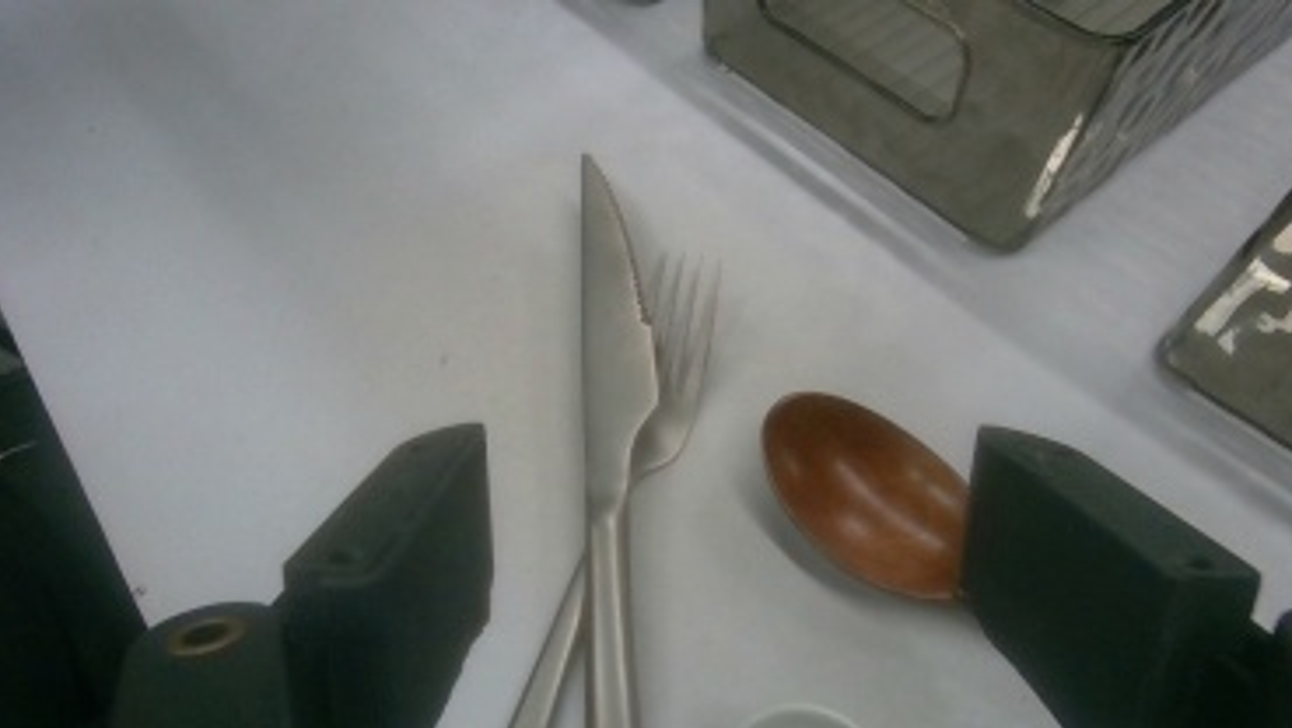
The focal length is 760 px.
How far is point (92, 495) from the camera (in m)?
0.215
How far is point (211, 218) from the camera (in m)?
0.267
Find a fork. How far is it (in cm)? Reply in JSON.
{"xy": [681, 313], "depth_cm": 24.0}
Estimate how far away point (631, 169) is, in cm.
27.2
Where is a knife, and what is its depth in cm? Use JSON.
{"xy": [617, 376], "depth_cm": 20.9}
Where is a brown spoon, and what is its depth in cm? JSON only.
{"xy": [873, 495], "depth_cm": 18.6}
